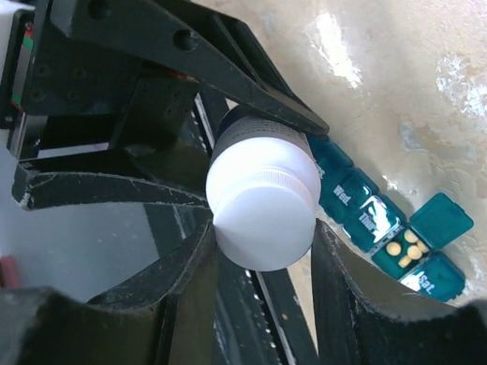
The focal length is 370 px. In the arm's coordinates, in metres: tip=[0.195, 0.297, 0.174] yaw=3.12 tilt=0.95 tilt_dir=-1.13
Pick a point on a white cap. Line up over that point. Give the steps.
White cap: pixel (263, 182)
Spot straight below the gripper: (266, 228)
Offset right in the image ≈ 0.010 m
Offset up in the image ≈ 0.020 m
Image right, in the arm's axes = (cos(yaw), sin(yaw)) = (cos(3.12), sin(3.12)) = (-1.000, 0.022)
Image up, in the arm's axes = (-sin(yaw), cos(yaw)) = (-0.022, -1.000)
Move = offset right × image right + offset up × image up = 0.010 × (-1.000, 0.022) + 0.020 × (-0.022, -1.000) = (-0.010, -0.020) m
New position = tip + move = (0.195, 0.297) + (-0.010, -0.020) = (0.185, 0.277) m
Length of the move = √((-0.010)² + (-0.020)²) = 0.022 m
Lined up to begin with (within 0.02 m)? 0.022 ≥ 0.02, so no
